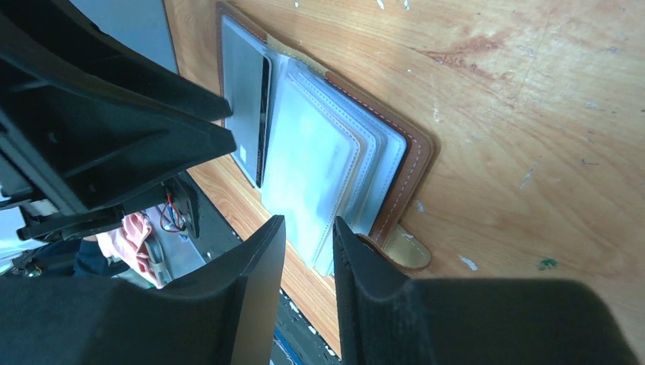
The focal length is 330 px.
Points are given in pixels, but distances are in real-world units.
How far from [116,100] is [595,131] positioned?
0.547ft

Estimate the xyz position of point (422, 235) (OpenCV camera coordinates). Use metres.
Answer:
(0.041, 0.022, 0.129)

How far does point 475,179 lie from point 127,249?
0.866m

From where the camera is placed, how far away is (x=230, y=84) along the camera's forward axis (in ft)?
0.675

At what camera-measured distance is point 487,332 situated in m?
0.030

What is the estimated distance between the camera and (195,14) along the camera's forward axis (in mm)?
229

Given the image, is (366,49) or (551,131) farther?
(366,49)

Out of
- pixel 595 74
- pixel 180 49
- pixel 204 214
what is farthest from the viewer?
pixel 204 214

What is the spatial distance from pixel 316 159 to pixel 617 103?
10.4 centimetres

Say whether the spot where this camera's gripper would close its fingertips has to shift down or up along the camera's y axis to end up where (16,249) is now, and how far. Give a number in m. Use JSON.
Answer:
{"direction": "down", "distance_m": 0.048}

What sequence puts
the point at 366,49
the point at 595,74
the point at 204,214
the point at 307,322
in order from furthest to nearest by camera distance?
1. the point at 204,214
2. the point at 307,322
3. the point at 366,49
4. the point at 595,74

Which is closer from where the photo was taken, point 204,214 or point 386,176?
point 386,176

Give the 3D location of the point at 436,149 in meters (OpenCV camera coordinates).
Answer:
(0.040, -0.011, 0.112)

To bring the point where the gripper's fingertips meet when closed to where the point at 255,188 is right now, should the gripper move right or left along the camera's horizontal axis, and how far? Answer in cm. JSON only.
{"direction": "left", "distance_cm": 4.1}

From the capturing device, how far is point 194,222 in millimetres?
385

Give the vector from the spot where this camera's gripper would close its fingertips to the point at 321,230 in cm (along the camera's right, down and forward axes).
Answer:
(0.7, 0.5, 1.4)

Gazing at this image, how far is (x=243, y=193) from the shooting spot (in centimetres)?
26.2

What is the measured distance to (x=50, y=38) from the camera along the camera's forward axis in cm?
16.1

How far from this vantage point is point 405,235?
13.4 centimetres

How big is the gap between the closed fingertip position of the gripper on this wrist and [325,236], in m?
0.018

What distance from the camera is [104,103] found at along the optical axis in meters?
0.137

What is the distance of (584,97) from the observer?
7.7 centimetres

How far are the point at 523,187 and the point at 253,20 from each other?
0.152m

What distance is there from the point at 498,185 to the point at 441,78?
0.038 meters

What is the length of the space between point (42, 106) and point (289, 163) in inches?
4.25

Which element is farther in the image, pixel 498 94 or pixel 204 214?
pixel 204 214

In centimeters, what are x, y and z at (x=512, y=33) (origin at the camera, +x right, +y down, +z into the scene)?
(5.0, -3.8, 8.4)
